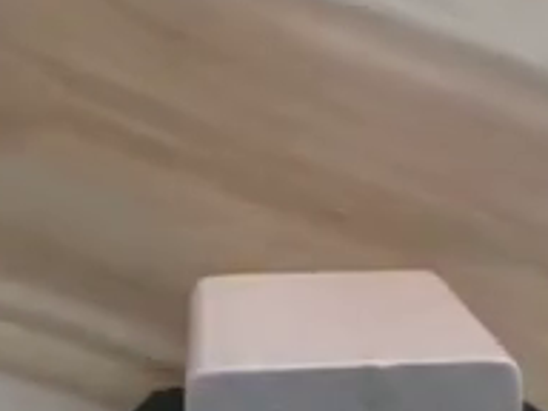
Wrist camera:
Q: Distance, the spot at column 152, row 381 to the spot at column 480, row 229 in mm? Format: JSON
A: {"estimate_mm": 48}
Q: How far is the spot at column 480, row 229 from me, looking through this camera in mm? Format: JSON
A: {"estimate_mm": 125}
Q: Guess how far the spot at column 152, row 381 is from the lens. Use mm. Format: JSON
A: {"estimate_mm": 122}
